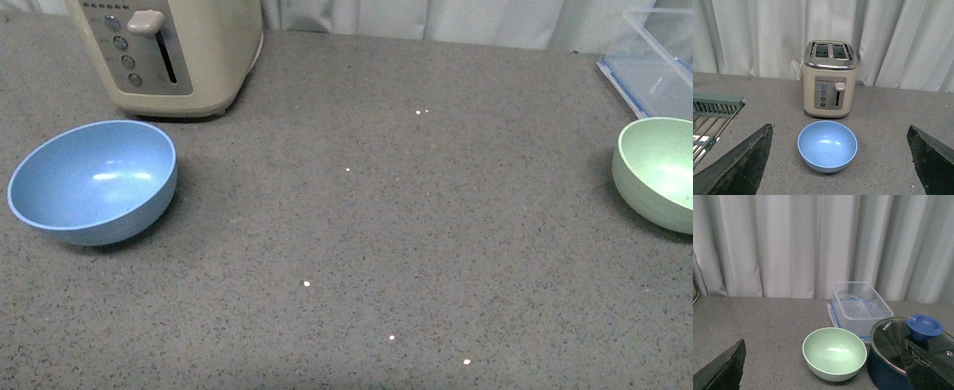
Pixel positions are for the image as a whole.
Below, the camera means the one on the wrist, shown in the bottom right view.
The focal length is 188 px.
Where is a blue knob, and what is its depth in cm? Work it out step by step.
Location: (925, 327)
Endpoints: (910, 331), (936, 320)
Apparent size = sqrt((936 - 910)^2 + (331 - 320)^2) = 28 px
Real size: about 5.1 cm
Depth = focal length * real size / apparent size = 188 * 5.1 / 28 = 34.2 cm
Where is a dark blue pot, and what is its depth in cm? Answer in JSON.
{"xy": [888, 379], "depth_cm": 33.6}
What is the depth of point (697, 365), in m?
0.427
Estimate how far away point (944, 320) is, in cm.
57.8
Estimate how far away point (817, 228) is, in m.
0.585
